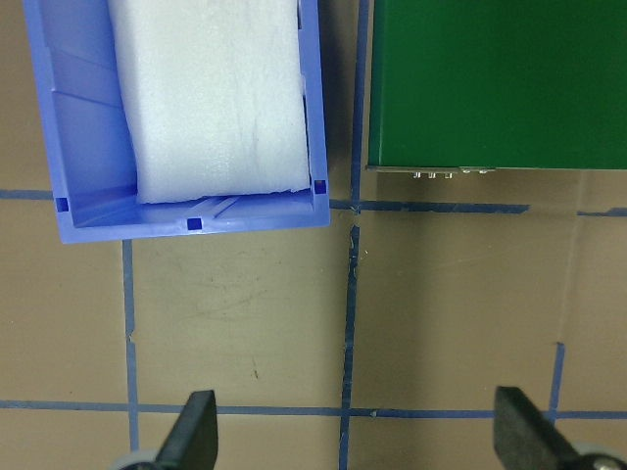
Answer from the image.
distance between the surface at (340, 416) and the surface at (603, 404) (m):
0.313
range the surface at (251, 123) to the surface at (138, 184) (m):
0.124
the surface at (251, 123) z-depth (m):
0.420
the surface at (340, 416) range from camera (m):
0.528
